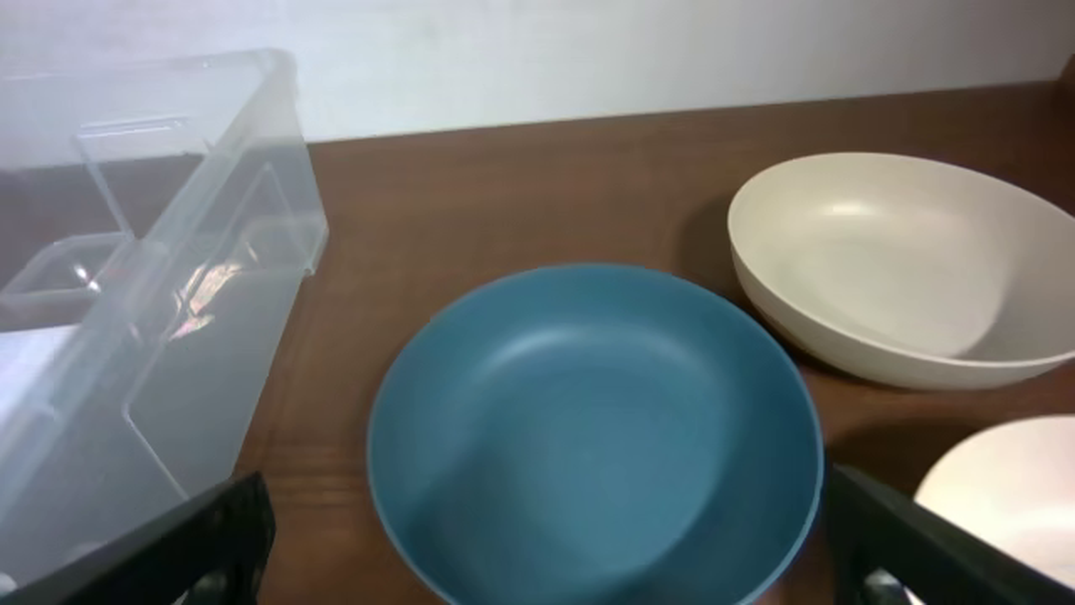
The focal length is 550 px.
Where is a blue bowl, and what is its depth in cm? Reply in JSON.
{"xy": [595, 459], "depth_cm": 28.0}
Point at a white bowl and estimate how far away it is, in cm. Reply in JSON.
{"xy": [904, 259], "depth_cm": 37.5}
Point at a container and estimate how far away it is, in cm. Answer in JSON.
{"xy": [165, 232], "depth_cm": 23.9}
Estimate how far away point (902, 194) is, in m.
0.384
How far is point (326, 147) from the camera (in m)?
0.576
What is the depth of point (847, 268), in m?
0.372
